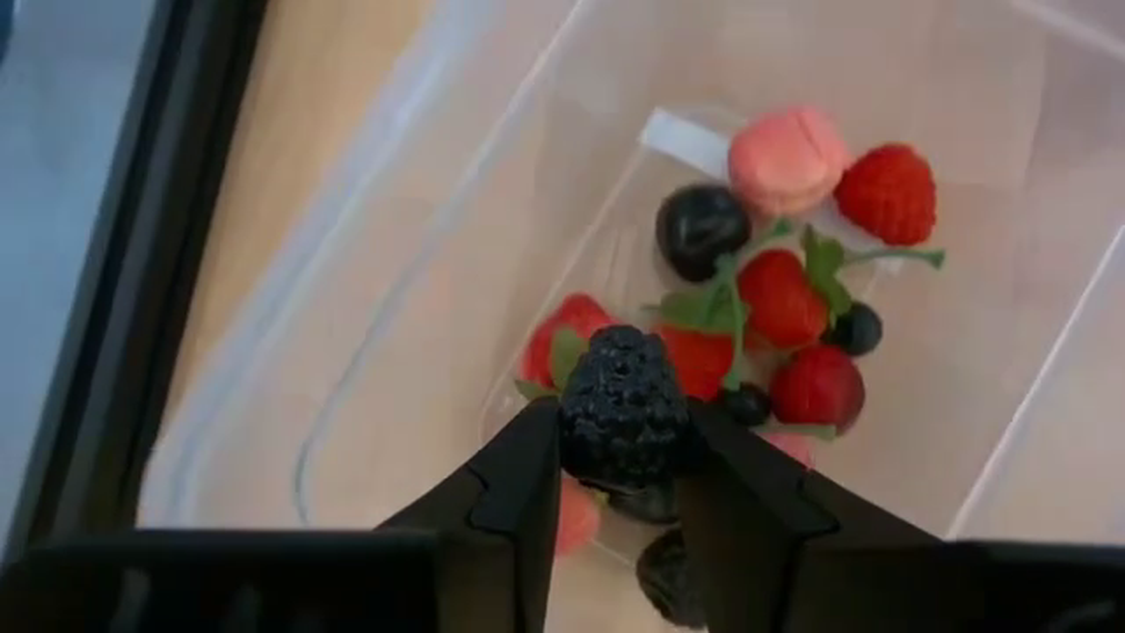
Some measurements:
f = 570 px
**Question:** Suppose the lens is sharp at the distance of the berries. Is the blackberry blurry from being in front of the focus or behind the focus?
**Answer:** in front of the focus

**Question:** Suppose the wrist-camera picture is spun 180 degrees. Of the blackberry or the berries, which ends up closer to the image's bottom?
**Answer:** the berries

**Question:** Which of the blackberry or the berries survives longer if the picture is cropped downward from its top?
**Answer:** the blackberry

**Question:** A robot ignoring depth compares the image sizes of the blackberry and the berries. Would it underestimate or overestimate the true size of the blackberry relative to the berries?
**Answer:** overestimate

